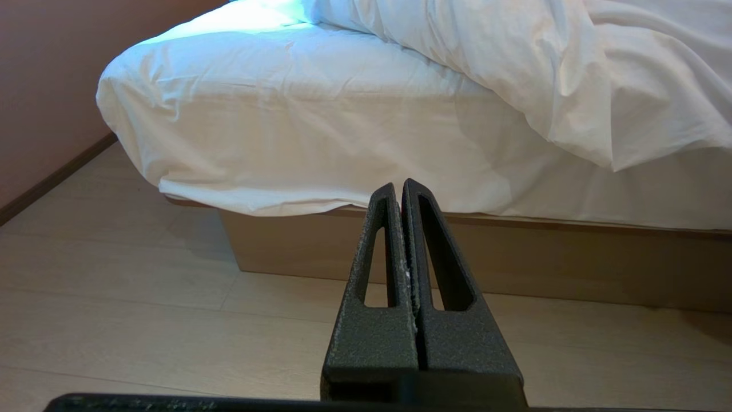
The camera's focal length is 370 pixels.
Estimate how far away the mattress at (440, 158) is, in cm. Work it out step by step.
Real size: about 110.6 cm
Endpoints: (105, 70), (706, 228)
Size in the image = sqrt((706 - 105)^2 + (228 - 70)^2) = 621 px
Distance = focal length * real size / size in the image = 370 * 110.6 / 621 = 65.9 cm
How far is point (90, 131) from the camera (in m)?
1.505
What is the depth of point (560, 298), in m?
0.913
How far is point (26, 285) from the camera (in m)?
1.004
